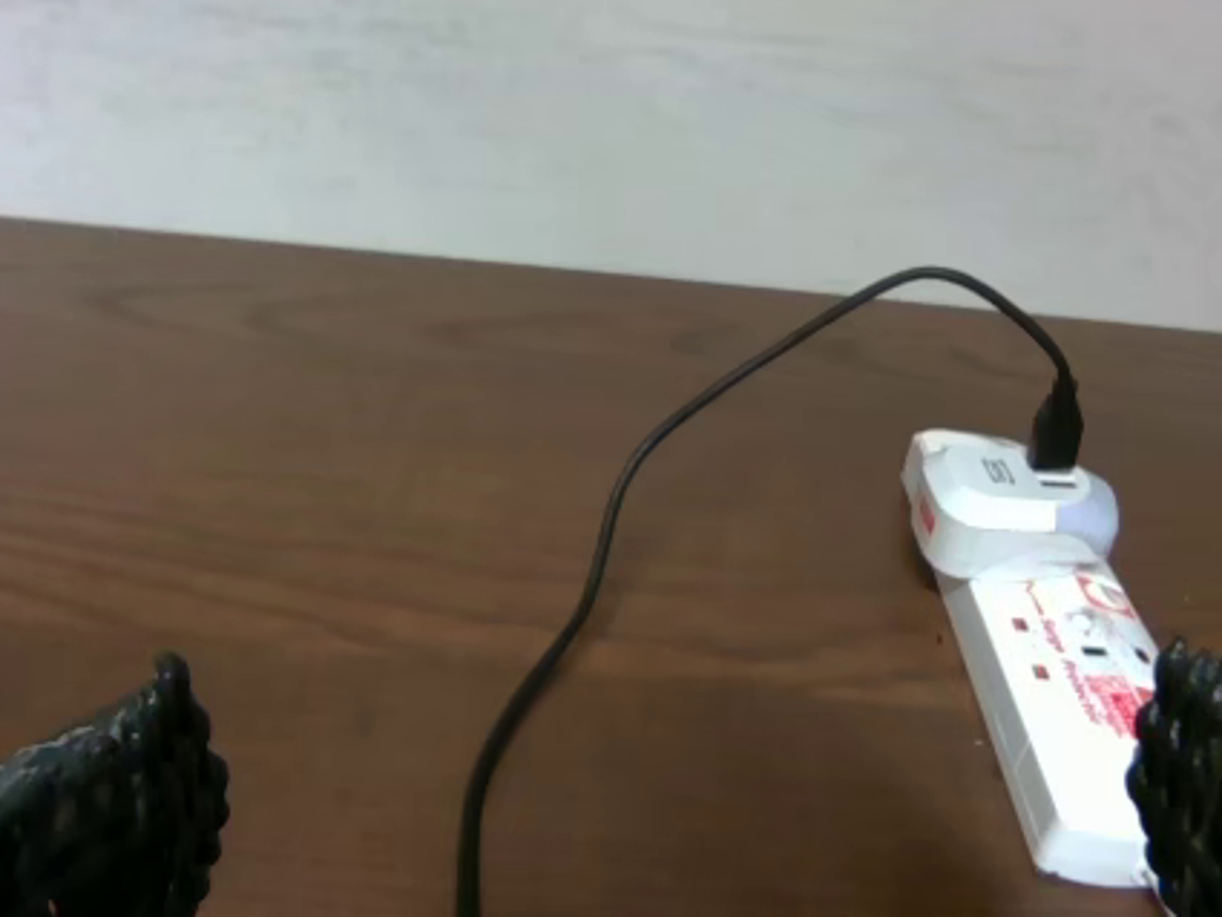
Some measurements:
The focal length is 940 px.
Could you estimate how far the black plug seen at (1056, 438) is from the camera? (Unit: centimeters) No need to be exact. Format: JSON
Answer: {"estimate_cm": 34}
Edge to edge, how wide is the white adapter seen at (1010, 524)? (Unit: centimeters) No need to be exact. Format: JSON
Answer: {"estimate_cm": 6}
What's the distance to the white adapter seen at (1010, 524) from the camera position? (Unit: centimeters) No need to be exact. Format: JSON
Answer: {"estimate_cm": 33}
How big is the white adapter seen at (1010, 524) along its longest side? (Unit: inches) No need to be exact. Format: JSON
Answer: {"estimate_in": 6}
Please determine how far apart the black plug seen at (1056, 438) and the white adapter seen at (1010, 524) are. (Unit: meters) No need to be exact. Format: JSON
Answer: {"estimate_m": 0.04}
